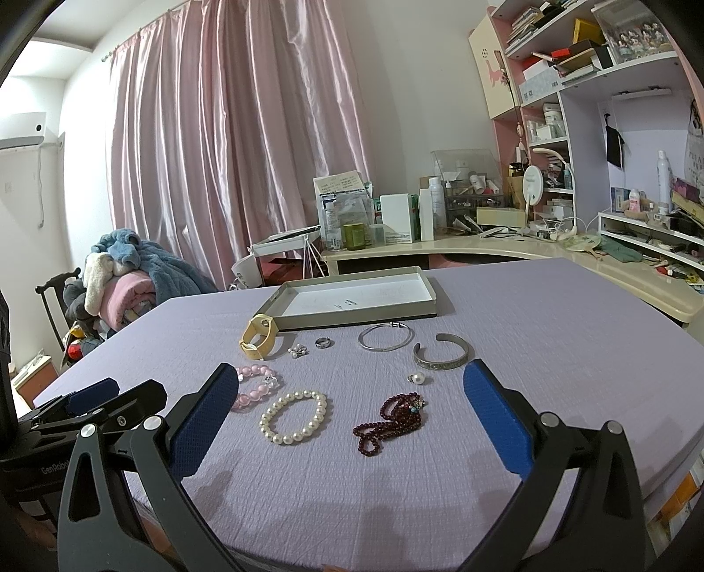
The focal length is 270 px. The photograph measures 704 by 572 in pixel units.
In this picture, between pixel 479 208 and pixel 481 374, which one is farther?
pixel 479 208

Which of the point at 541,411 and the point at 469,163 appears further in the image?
the point at 469,163

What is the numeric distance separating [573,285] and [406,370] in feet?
1.323

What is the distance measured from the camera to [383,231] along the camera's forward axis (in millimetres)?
1018

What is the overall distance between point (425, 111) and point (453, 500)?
1.455m

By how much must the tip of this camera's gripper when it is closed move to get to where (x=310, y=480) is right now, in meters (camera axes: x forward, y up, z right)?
(0.042, -0.116, -0.033)

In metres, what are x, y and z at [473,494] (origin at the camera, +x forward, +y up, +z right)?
(0.134, -0.147, 0.086)

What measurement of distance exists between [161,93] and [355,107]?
1.204 metres

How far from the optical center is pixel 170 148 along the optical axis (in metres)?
1.161

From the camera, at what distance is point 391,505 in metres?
0.142

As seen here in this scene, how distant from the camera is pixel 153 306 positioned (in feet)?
3.224

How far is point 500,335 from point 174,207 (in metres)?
1.613

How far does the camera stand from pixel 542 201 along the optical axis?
0.906 metres

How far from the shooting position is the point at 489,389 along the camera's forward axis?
83mm

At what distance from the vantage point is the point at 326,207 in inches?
37.82

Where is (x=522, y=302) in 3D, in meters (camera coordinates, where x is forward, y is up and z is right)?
(0.390, -0.028, 0.286)

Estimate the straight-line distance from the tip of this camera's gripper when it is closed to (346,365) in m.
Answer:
0.201

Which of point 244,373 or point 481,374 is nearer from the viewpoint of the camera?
point 481,374

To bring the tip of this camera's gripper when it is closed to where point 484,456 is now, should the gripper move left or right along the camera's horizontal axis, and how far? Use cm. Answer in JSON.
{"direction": "right", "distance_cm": 10.4}

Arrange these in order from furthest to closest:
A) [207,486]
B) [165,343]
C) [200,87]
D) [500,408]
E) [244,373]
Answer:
1. [200,87]
2. [165,343]
3. [244,373]
4. [207,486]
5. [500,408]

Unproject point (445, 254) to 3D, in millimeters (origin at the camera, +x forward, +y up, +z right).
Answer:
(927, 110, 335)

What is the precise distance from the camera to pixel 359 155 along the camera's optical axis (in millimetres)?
1160

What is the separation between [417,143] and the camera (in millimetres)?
1182

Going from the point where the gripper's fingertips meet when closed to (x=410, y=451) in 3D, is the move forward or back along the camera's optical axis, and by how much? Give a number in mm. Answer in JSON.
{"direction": "forward", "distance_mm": 58}

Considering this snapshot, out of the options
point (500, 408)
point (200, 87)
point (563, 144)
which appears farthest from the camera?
point (200, 87)

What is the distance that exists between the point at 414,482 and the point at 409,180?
1300 mm

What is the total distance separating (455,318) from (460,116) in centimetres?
124.2
